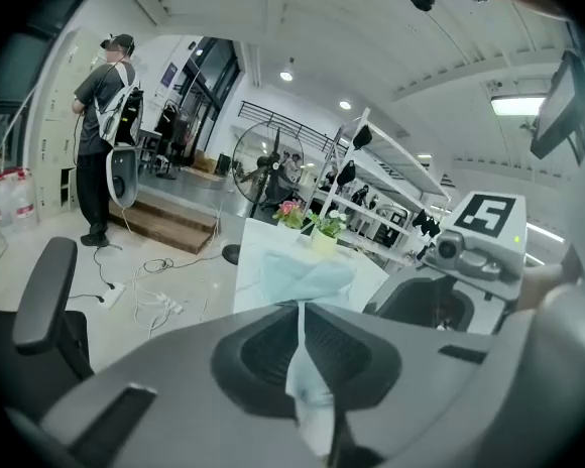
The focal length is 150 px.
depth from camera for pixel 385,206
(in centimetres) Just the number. 190.9
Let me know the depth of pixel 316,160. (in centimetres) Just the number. 654.9
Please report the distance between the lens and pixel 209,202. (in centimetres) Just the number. 212.3
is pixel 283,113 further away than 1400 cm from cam no
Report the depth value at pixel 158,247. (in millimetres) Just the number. 1208
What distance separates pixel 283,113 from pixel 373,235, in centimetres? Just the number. 635.4
